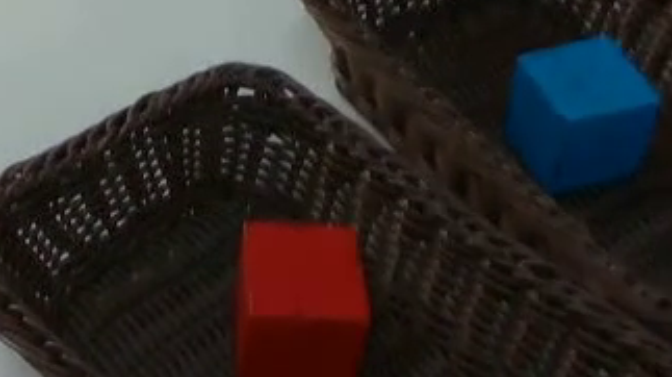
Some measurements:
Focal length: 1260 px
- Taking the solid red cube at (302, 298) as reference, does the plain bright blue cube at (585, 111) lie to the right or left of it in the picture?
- right
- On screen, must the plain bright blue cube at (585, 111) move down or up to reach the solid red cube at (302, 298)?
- down
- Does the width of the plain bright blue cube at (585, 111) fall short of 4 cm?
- no
